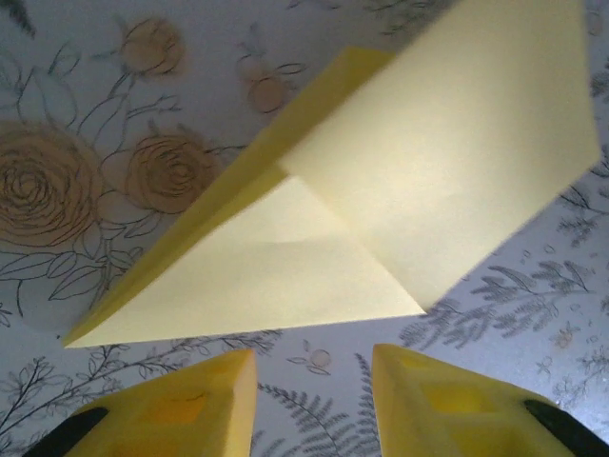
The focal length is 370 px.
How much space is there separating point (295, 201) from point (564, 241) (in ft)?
0.47

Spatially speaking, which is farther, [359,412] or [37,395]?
[359,412]

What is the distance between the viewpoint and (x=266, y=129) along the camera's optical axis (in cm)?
12.9

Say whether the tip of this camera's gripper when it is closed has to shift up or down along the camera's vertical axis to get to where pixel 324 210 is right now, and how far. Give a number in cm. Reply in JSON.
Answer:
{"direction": "up", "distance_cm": 4.0}

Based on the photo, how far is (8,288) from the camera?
0.379ft

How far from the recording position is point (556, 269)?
0.581 ft

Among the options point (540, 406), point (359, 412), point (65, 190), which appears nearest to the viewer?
point (540, 406)

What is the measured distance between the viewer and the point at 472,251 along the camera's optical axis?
15.2 cm

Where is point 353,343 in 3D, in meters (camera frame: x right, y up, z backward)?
(0.019, -0.047, -0.152)

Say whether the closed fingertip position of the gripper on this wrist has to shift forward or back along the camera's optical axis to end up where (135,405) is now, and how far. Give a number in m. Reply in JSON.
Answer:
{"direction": "back", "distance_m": 0.029}

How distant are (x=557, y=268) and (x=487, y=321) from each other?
0.04 meters

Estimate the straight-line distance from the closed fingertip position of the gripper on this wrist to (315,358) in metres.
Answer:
0.06

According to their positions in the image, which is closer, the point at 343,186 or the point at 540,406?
the point at 540,406

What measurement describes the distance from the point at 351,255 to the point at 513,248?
88 mm

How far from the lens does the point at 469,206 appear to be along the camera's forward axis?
140mm

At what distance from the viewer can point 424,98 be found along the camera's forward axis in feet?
0.37

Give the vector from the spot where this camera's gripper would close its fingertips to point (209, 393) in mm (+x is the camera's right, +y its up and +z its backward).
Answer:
(-20, 3, 25)

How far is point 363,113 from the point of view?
111 mm

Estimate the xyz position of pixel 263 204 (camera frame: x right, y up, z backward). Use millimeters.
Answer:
(-13, 7, -109)

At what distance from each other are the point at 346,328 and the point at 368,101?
0.289 ft

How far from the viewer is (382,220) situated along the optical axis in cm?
13.1

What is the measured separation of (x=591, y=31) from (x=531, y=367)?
15.8 cm

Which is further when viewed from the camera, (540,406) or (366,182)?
(366,182)

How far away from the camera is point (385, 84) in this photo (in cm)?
10.9

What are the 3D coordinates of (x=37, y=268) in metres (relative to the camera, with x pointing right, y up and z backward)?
(-0.086, -0.013, -0.117)

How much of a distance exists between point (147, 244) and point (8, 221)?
41 millimetres

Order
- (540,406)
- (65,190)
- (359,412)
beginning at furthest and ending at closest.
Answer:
(359,412) → (65,190) → (540,406)
